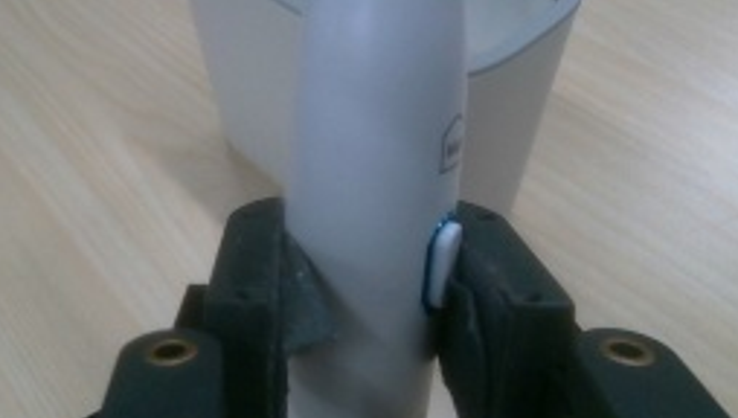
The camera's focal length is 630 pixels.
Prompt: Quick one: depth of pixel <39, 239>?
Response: Approx. 28 centimetres

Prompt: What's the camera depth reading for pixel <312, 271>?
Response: Approx. 9 centimetres

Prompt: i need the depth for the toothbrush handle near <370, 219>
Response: Approx. 8 centimetres

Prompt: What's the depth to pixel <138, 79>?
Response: Approx. 35 centimetres

